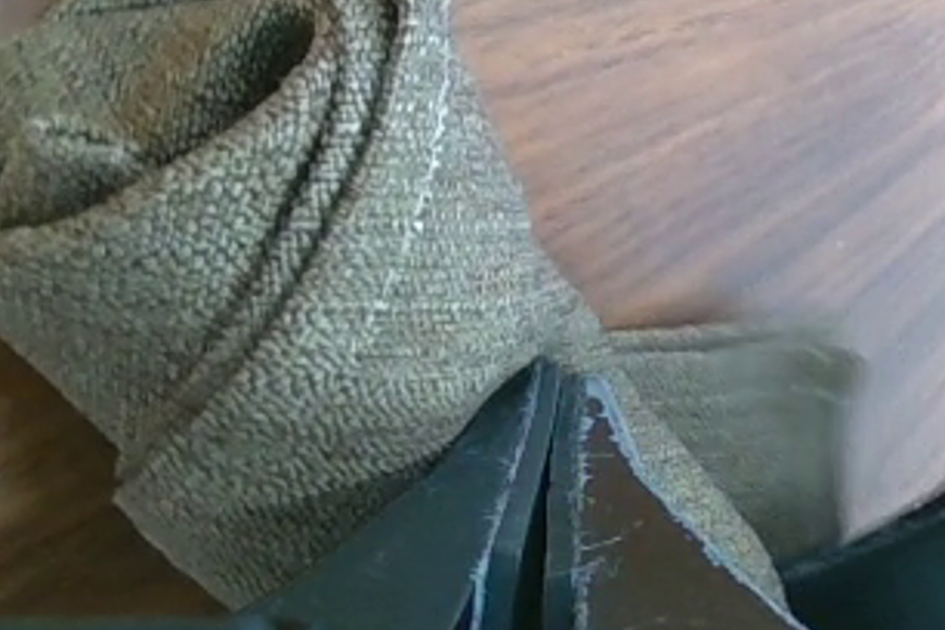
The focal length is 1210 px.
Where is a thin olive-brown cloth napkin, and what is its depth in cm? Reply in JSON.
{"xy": [220, 193], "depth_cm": 10.3}
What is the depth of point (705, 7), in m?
0.206
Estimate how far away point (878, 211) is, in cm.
26.1
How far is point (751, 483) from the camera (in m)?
0.210
